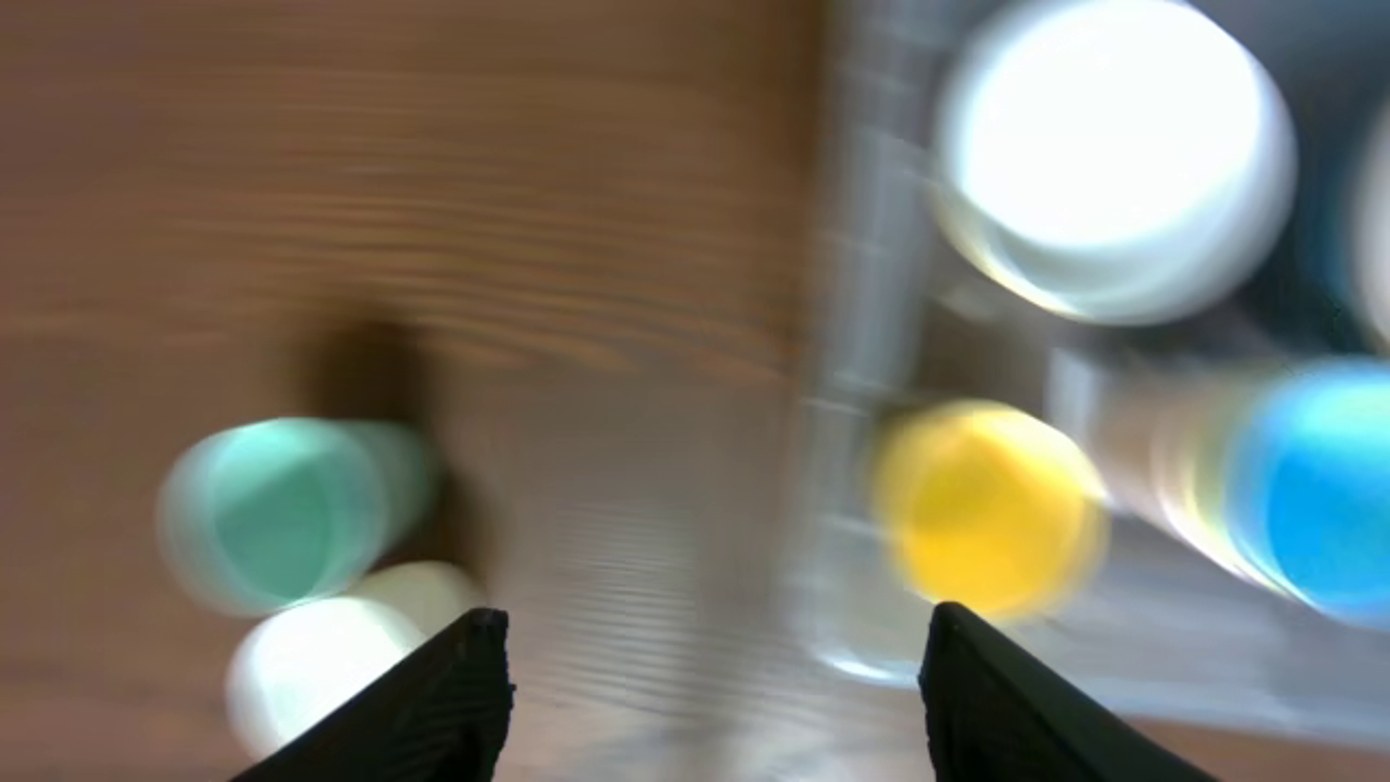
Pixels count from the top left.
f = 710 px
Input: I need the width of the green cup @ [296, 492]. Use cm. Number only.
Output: 7.9
